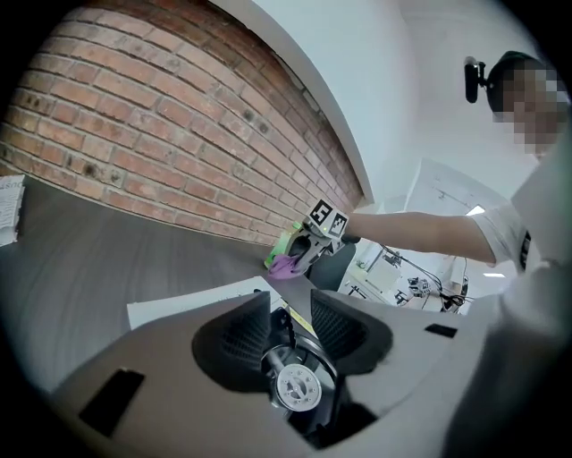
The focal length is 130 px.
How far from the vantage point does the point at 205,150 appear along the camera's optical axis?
13.70 inches

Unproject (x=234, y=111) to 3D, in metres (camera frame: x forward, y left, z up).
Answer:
(0.335, 0.171, 0.366)

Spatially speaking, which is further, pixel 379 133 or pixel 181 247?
pixel 379 133

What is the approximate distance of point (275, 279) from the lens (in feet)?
1.576

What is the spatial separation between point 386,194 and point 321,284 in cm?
95.7

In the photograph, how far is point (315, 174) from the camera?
68.9 centimetres

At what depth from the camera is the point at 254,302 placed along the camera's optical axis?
7.9 centimetres

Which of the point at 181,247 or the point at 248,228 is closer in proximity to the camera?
the point at 181,247

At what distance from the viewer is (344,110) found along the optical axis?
41.1cm

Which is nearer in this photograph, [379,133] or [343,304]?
[343,304]

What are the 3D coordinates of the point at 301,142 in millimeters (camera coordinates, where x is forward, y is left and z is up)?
(539, -57, 370)

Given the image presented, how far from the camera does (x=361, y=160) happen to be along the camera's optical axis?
652 mm

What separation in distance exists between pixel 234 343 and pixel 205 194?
47.3cm

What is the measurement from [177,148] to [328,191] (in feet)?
2.588

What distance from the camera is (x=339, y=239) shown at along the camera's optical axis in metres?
0.322

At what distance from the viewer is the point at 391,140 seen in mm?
748

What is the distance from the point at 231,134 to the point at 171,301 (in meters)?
0.467
